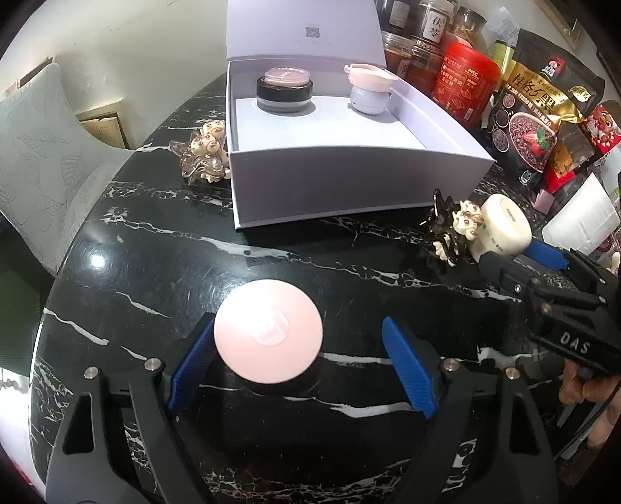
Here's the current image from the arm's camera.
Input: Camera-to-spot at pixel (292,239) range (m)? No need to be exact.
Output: 0.15
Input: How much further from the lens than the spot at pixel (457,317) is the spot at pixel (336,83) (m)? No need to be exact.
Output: 0.14
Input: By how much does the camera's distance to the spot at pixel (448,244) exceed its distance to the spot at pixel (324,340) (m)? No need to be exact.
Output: 0.02
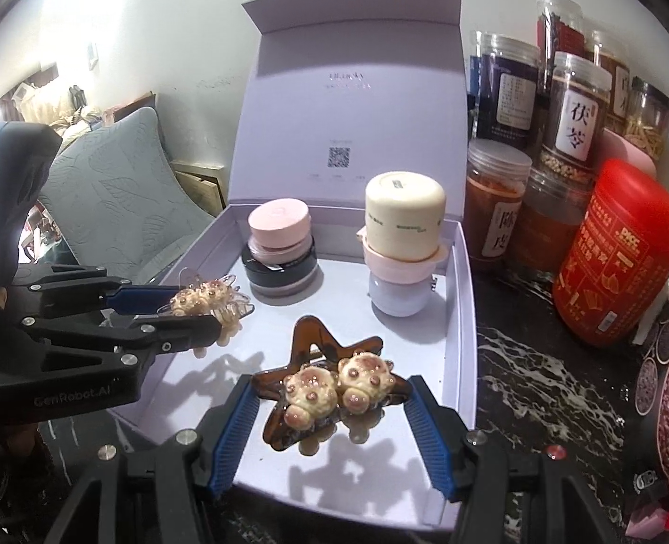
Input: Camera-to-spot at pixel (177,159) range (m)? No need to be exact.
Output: 0.94
